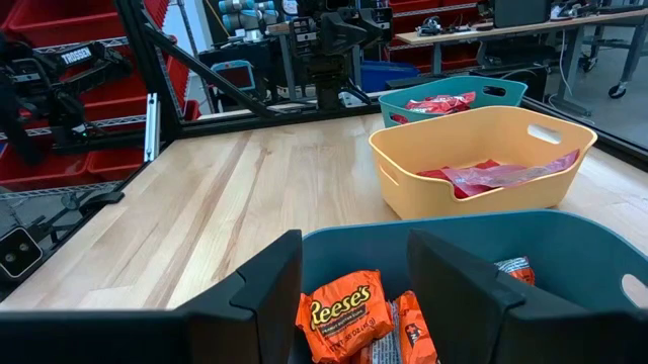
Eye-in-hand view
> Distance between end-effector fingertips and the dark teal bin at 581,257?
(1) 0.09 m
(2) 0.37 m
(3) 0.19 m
(3) 0.19 m
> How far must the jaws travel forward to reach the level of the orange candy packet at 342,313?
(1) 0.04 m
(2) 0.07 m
(2) 0.07 m
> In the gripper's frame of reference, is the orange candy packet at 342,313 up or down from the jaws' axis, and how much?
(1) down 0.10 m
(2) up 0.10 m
(1) down 0.10 m
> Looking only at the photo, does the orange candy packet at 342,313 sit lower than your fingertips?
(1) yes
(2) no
(1) yes
